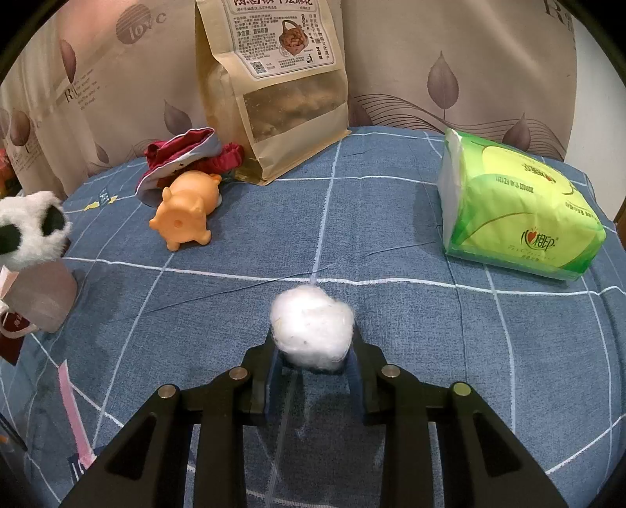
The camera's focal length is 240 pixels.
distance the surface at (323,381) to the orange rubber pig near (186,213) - 0.147 m
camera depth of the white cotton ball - 0.091 m
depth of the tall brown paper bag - 0.177 m
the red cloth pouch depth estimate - 0.166 m
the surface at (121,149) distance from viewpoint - 0.382 m
